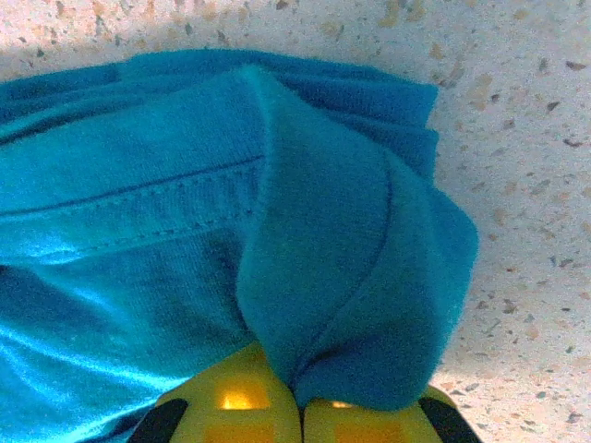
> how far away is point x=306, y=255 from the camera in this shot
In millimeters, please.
approx. 67 mm
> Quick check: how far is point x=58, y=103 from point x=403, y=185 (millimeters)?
approx. 75 mm
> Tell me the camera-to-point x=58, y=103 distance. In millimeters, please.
approx. 78 mm
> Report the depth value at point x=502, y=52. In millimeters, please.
approx. 61 mm
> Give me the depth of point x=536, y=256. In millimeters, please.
approx. 74 mm
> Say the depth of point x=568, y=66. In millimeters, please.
approx. 60 mm
